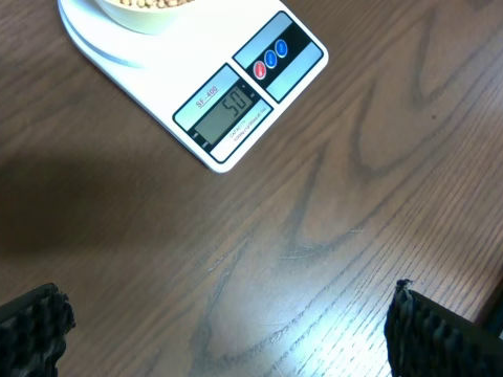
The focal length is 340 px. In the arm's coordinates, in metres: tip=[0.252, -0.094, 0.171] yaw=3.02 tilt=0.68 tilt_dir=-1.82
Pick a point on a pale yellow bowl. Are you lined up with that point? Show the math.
Pale yellow bowl: at (146, 20)
Where the gripper would land if lowered vertically: (204, 278)
Offset right in the image ≈ -0.049 m
Offset up in the image ≈ 0.176 m
Image right, in the arm's axes = (cos(yaw), sin(yaw)) = (cos(3.02), sin(3.02)) = (-0.993, 0.121)
Image up, in the arm's axes = (-sin(yaw), cos(yaw)) = (-0.121, -0.993)
Move = offset right × image right + offset up × image up = -0.049 × (-0.993, 0.121) + 0.176 × (-0.121, -0.993) = (0.027, -0.181) m
Goal = tip + move = (0.252, -0.094) + (0.027, -0.181) = (0.279, -0.275) m
Distance to move = √(0.027² + (-0.181)²) = 0.183 m
Lined up (within 0.02 m)? 0.183 ≥ 0.02, so no
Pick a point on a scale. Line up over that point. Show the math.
Scale: at (215, 74)
Where the gripper would land if lowered vertically: (204, 278)
Offset right in the image ≈ 0.002 m
Offset up in the image ≈ 0.162 m
Image right, in the arm's axes = (cos(yaw), sin(yaw)) = (cos(3.02), sin(3.02)) = (-0.993, 0.121)
Image up, in the arm's axes = (-sin(yaw), cos(yaw)) = (-0.121, -0.993)
Move = offset right × image right + offset up × image up = 0.002 × (-0.993, 0.121) + 0.162 × (-0.121, -0.993) = (-0.022, -0.161) m
Goal = tip + move = (0.252, -0.094) + (-0.022, -0.161) = (0.230, -0.255) m
Distance to move = √((-0.022)² + (-0.161)²) = 0.162 m
Lined up before moving (within 0.02 m)? 0.162 ≥ 0.02, so no
